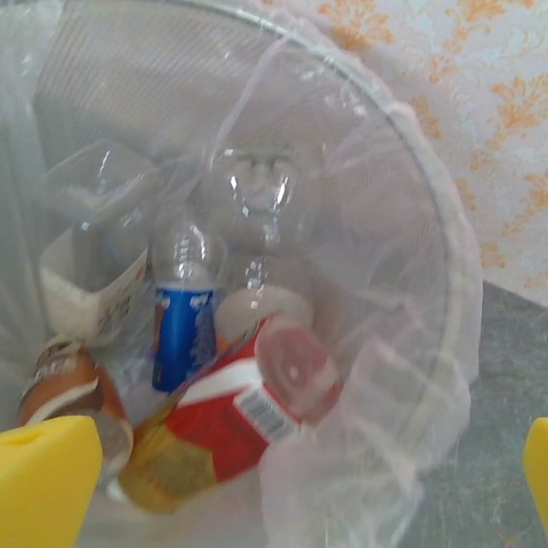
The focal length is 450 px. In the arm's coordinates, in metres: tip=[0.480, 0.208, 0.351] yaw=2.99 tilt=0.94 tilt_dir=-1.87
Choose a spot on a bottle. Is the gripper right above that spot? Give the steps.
Bottle: pixel (186, 256)
Spot straight below the gripper: (269, 464)
Gap right in the picture ≈ -0.053 m
Gap up in the picture ≈ 0.144 m
Picture right, in the arm's axes = (cos(yaw), sin(yaw)) = (cos(2.99), sin(2.99)) = (-0.989, 0.151)
Picture up, in the arm's axes = (-sin(yaw), cos(yaw)) = (-0.151, -0.989)
Move = gap right × picture right + gap up × picture up = -0.053 × (-0.989, 0.151) + 0.144 × (-0.151, -0.989) = (0.031, -0.150) m
Goal = tip + move = (0.480, 0.208) + (0.031, -0.150) = (0.511, 0.058) m
Length of the move = √(0.031² + (-0.150)²) = 0.153 m
Lined up (within 0.02 m)? 0.153 ≥ 0.02, so no
